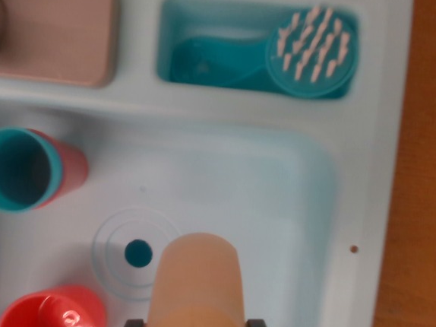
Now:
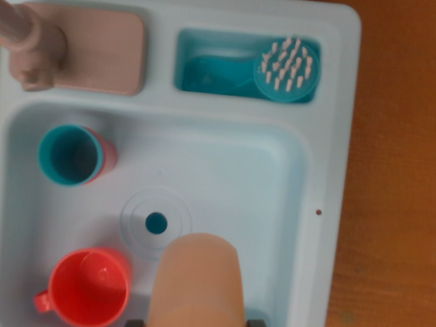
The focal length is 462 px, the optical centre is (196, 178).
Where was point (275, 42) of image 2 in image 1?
[296, 14]
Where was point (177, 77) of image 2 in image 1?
[161, 64]
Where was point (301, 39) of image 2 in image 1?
[334, 9]
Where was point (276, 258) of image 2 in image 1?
[293, 300]
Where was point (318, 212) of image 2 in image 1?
[354, 249]
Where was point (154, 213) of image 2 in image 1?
[136, 241]
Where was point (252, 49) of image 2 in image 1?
[264, 26]
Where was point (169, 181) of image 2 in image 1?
[155, 200]
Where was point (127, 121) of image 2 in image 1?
[99, 123]
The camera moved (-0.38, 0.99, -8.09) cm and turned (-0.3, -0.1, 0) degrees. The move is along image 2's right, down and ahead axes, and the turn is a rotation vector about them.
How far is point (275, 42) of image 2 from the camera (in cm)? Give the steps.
Match in image 1: (296, 14)
Lens distortion: small
Without the rotation = (296, 14) rotated by (0.3, 0.1, 0) degrees = (297, 11)
Disparity in y = 11 - 42 = -31 px
Pixels from centre = 11 - 178 = -167 px
Depth = (focal length * move down - pixels from centre * move ahead) / disparity = (462 * 0.99 - (-167) * (-8.09)) / (-31) = (457.38 - 1351.03) / (-31) = -893.65 / (-31) = 28.8 cm
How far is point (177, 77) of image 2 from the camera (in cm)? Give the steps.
Match in image 1: (161, 64)
Lens distortion: small
Without the rotation = (161, 64) rotated by (0.3, 0.1, 0) degrees = (162, 61)
Disparity in y = 61 - 77 = -16 px
Pixels from centre = 61 - 178 = -117 px
Depth = (focal length * move down - pixels from centre * move ahead) / disparity = (462 * 0.99 - (-117) * (-8.09)) / (-16) = (457.38 - 946.53) / (-16) = -489.15 / (-16) = 30.6 cm
